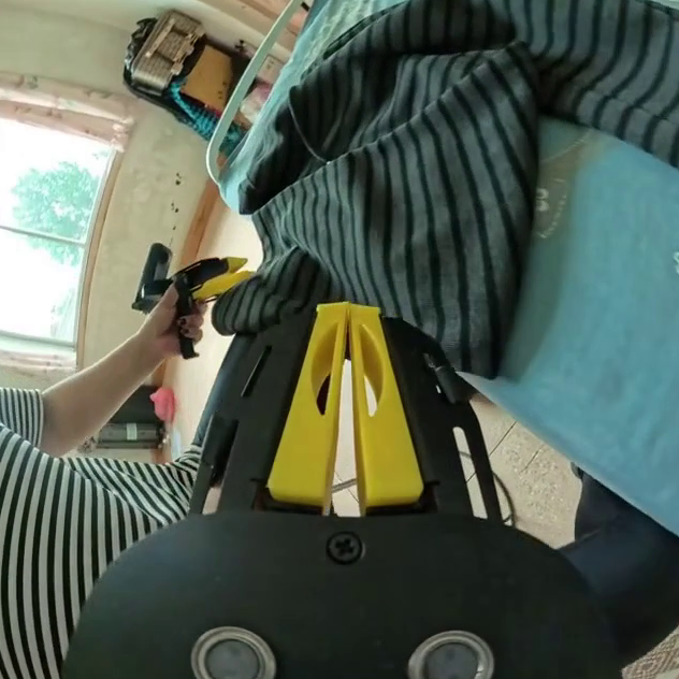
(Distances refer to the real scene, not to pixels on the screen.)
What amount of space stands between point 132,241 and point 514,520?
3.520m

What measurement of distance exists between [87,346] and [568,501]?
4.096 meters

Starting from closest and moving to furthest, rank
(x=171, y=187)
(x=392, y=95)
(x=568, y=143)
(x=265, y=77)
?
(x=568, y=143) → (x=392, y=95) → (x=265, y=77) → (x=171, y=187)

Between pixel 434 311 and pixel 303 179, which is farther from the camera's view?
pixel 303 179

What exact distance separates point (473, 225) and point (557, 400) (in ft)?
0.584

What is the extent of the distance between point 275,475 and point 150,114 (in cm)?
328.5

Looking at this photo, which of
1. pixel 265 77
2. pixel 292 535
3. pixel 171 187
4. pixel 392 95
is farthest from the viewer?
pixel 171 187

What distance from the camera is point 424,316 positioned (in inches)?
11.57

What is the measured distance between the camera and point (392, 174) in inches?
12.92

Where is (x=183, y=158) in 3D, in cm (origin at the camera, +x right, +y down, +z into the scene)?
(-154.8, -173.0, 238.3)

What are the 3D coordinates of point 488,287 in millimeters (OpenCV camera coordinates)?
(132, -45, 246)

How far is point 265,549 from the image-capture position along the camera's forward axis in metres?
0.047

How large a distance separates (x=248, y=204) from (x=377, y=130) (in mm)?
305

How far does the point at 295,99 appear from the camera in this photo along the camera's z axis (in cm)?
39.9

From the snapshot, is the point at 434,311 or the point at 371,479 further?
the point at 434,311

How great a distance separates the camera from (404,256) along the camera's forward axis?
0.314 metres

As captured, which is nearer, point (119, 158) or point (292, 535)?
point (292, 535)

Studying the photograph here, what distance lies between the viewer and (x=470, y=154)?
0.847 feet

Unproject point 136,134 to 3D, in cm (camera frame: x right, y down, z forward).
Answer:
(-189.1, -182.7, 199.6)

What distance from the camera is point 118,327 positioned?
286.5cm

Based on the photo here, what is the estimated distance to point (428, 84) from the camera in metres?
0.283

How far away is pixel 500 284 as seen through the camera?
9.38 inches

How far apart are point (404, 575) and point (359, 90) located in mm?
519
